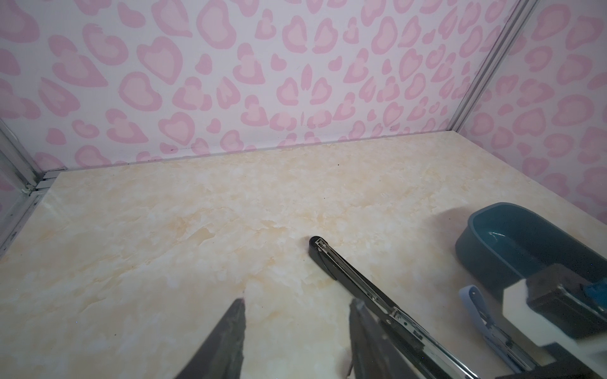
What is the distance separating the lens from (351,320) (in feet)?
0.296

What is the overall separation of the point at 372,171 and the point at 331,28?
12.56 inches

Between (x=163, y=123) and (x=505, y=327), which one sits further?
(x=163, y=123)

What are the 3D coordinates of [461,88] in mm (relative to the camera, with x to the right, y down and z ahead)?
(549, -312, 699)

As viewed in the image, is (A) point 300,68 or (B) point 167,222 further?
(A) point 300,68

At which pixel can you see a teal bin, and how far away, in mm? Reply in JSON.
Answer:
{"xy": [473, 223], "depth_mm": 363}

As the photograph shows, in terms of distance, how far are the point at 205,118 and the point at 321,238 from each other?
14.73 inches

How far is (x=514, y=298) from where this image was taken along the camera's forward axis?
0.159 m

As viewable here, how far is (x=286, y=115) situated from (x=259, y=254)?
355 mm

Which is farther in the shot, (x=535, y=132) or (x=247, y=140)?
(x=535, y=132)

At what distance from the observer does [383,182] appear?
0.504 m

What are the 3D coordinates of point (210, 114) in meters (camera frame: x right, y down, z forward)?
(-0.198, -0.162, 0.495)

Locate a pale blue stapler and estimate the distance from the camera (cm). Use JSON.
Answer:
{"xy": [482, 311], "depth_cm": 28.7}

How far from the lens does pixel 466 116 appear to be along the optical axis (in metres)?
0.749

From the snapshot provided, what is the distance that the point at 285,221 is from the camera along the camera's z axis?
1.294ft

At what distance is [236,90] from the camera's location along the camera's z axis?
482 mm

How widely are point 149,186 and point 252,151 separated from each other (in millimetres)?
253

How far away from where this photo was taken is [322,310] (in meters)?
0.291

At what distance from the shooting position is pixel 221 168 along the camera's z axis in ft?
1.588
